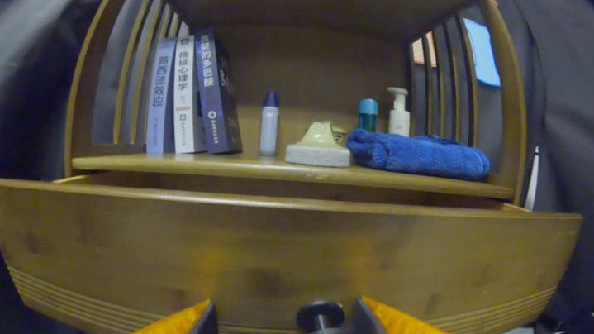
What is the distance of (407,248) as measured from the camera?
142mm

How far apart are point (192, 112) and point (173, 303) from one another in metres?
0.369

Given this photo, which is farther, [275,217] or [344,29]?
[344,29]

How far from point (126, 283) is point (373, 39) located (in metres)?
0.726

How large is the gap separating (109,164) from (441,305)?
0.340 m

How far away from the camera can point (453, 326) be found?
0.480ft

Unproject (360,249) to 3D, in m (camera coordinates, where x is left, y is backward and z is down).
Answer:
(-0.036, -0.140, 0.051)

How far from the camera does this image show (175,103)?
1.376 ft

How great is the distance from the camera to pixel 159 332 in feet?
0.293

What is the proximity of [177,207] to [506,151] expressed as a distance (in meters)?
0.383

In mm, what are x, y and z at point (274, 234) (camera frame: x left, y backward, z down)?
(12, -137, 40)

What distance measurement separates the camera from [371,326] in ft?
0.354

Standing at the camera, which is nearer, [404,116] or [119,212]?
[119,212]

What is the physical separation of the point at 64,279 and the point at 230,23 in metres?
0.662

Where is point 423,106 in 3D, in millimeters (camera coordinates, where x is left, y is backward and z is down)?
(-288, -562, -169)

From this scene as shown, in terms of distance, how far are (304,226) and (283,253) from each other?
0.021 m

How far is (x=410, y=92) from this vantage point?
0.592 m

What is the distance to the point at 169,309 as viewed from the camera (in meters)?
0.134

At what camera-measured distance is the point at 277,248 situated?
0.137 metres

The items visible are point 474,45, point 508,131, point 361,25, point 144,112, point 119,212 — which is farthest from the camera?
point 474,45

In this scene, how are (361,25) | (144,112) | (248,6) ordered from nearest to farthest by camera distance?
(144,112) → (248,6) → (361,25)

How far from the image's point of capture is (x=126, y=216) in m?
0.131

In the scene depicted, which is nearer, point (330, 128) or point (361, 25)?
point (330, 128)
